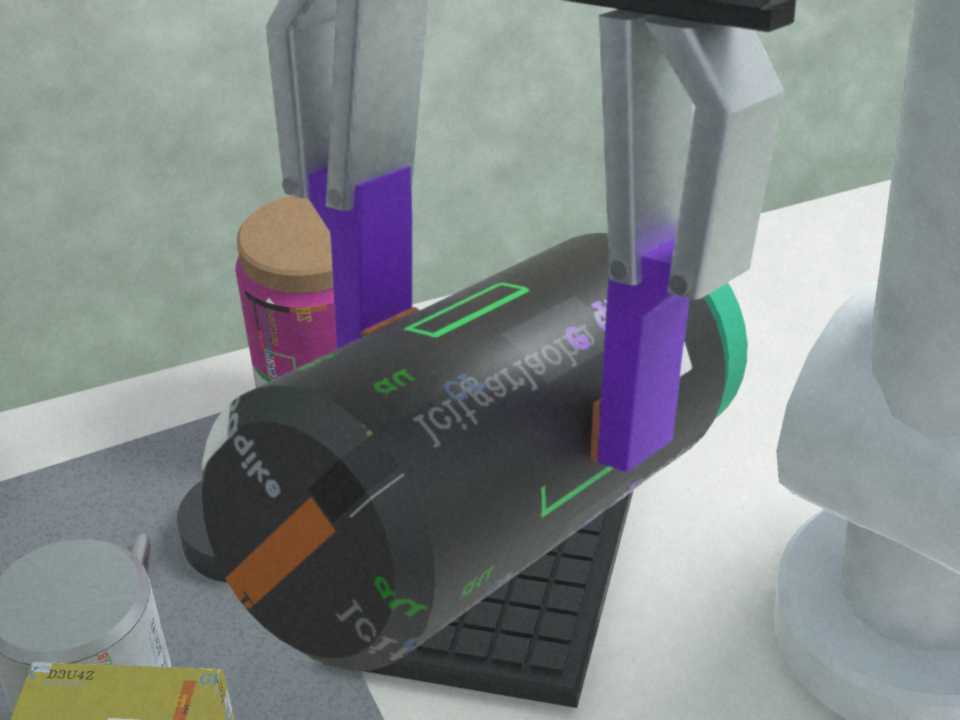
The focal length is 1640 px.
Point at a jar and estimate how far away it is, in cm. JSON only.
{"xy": [437, 456], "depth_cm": 34.6}
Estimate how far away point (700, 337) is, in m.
0.426
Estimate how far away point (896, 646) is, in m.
0.775
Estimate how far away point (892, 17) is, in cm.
141.2
